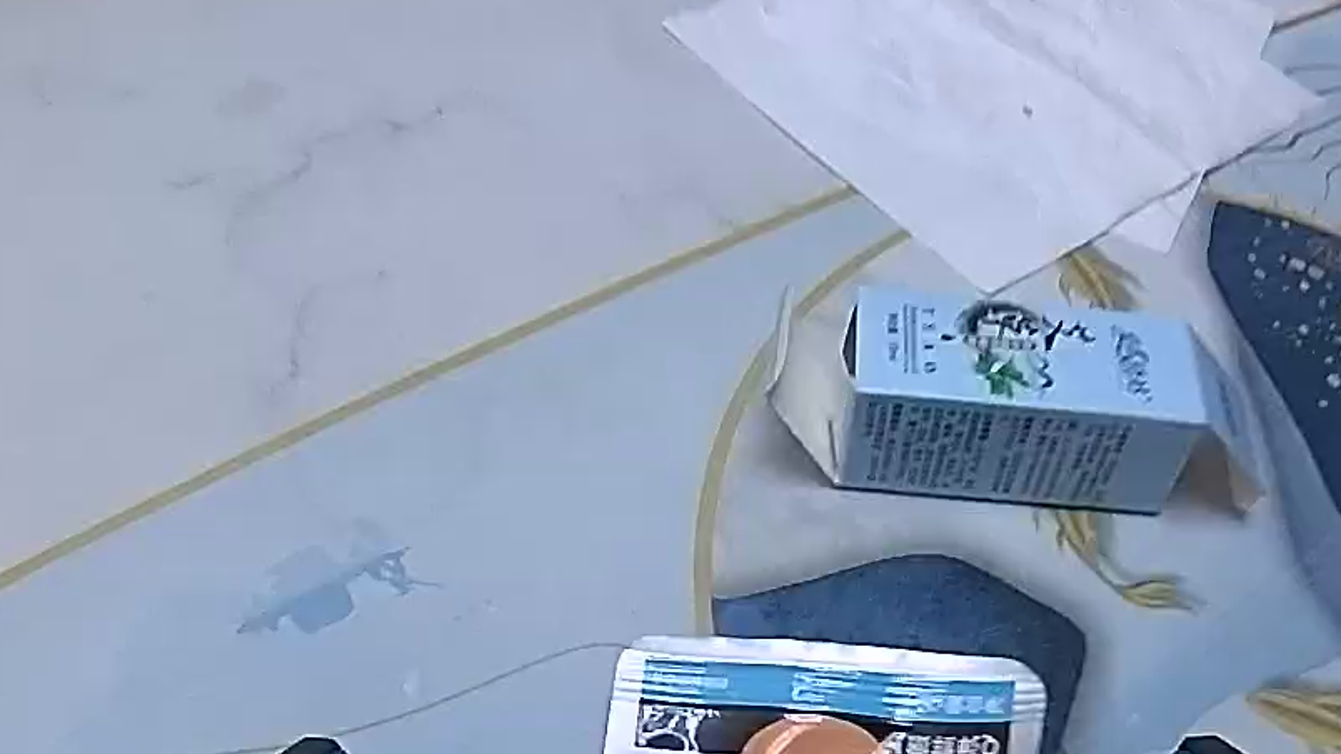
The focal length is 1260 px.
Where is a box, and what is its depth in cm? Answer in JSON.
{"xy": [946, 397], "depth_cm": 23.3}
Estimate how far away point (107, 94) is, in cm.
33.7
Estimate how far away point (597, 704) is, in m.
0.224
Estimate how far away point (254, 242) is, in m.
0.297
